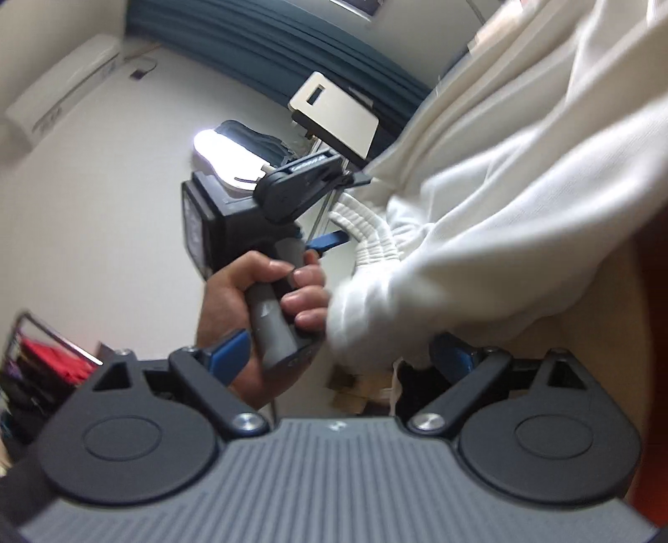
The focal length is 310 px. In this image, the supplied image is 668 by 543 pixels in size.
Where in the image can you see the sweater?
[522,187]

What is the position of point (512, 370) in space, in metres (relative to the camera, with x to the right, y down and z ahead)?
(0.051, 0.033, 0.078)

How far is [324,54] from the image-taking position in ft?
4.91

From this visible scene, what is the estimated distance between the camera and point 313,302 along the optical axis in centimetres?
22.3

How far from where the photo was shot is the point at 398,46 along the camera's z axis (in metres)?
1.41

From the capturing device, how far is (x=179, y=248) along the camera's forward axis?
1222mm

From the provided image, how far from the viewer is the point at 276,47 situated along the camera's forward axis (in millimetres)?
1516

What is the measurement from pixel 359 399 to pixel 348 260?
58.4 cm

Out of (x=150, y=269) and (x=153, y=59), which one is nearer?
(x=150, y=269)

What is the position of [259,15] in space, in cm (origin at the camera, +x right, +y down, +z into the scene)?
(-46.5, -140.8, 134.5)

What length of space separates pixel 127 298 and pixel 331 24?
5.517ft

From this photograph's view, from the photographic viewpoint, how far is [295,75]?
5.515 feet

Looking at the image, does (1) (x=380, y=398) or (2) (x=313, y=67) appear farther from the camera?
(2) (x=313, y=67)

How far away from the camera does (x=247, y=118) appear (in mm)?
1696

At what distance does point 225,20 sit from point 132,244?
1438 mm

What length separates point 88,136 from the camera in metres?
1.12

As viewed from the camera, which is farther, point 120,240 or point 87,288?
point 120,240

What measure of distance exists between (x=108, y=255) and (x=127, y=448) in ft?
4.45
